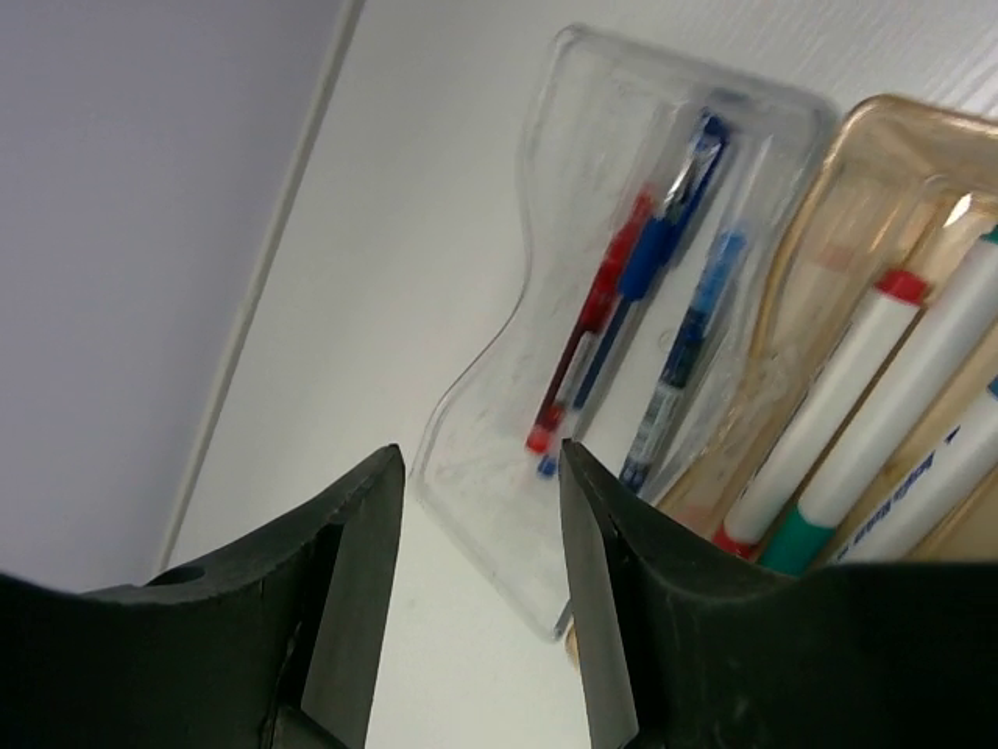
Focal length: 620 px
claw tip to the blue pen seen at <660, 237> distance - 110 mm.
the red pen seen at <601, 297> lateral offset - 43 mm right.
axial distance tip to the red pen seen at <601, 297> - 91 mm.
